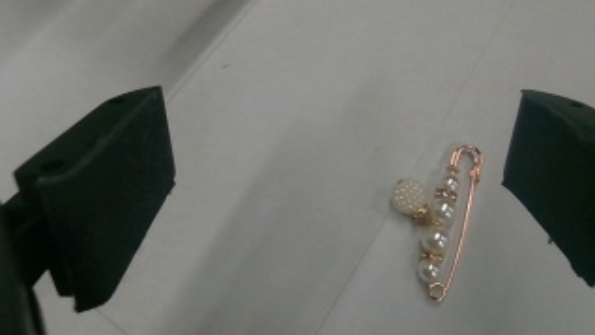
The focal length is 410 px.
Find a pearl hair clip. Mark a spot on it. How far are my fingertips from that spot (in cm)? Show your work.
Where the fingertips would meet: pixel (330, 130), depth ≈ 10.8 cm
Pearl hair clip: pixel (435, 218), depth ≈ 14.3 cm
Ahead = object depth − fingertip depth = 14.3 − 10.8 = 3.5 cm
Right of the fingertips ≈ 3.8 cm
Down from the fingertips ≈ 2.9 cm
Straight-line distance = √(ahead² + right² + down²) = √(3.5² + 3.8² + 2.9²) = 5.9 cm
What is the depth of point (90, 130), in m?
0.075
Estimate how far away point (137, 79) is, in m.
0.158
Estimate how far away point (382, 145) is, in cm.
15.3
